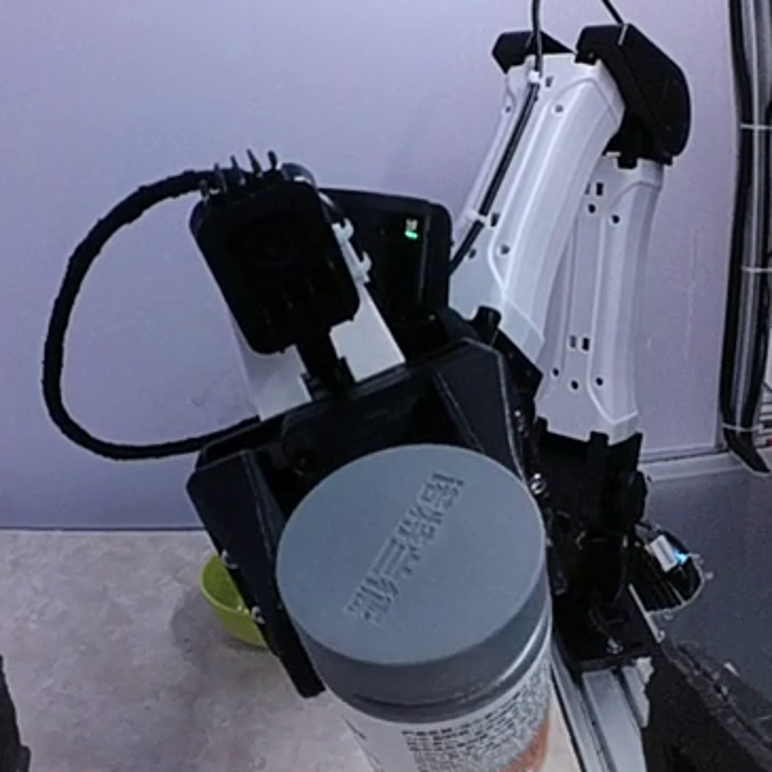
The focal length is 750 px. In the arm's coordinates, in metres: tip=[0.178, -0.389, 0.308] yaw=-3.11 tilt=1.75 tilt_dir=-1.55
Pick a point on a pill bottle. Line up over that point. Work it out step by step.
Pill bottle: at (411, 557)
Where the gripper would land: below the picture
Offset right in the picture: about 0.015 m
Offset up in the picture: about 0.039 m
Picture right, in the arm's axes = (cos(yaw), sin(yaw)) = (cos(-3.11), sin(-3.11)) = (-1.000, -0.032)
Picture up, in the arm's axes = (-sin(yaw), cos(yaw)) = (0.032, -1.000)
Move = offset right * picture right + offset up * picture up = 0.015 * (-1.000, -0.032) + 0.039 * (0.032, -1.000) = (-0.014, -0.039) m
Target = tip + move = (0.178, -0.389) + (-0.014, -0.039) = (0.164, -0.428) m
Distance to move = sqrt((-0.014)^2 + (-0.039)^2) = 0.041 m
Lined up before the move (within 0.02 m)? 0.041 >= 0.02, so no
